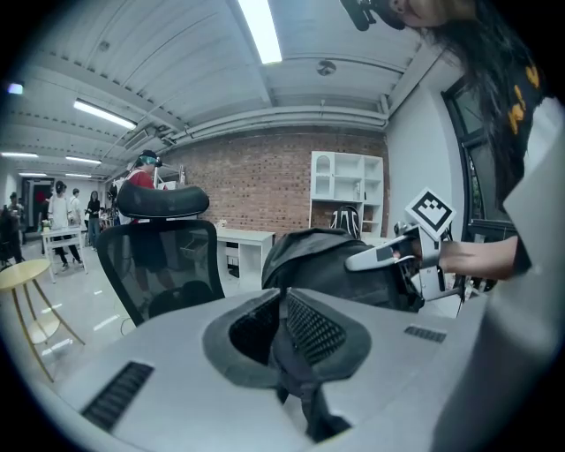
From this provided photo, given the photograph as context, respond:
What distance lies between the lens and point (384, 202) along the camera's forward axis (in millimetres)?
1770

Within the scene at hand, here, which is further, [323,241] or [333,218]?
[333,218]

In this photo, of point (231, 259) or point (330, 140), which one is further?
point (231, 259)

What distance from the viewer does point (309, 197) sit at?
196.6cm

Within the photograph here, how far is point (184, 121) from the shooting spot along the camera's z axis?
1.91 m

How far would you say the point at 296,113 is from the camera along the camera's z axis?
1569mm

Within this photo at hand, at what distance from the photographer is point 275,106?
1.74 metres

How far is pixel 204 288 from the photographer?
541mm

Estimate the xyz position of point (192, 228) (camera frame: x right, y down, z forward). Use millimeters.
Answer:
(-428, 17, 555)

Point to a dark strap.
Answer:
[296,388]

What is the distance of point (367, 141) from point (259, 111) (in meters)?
1.71

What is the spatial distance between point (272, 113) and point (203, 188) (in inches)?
69.66

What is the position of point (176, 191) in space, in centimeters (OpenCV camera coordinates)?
(-44.5, -13.9, 45.9)

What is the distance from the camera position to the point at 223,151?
2128 millimetres

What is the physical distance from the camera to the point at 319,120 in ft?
5.41

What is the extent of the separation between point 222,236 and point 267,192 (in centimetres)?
94.9

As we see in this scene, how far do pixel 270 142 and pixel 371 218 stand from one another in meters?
1.98
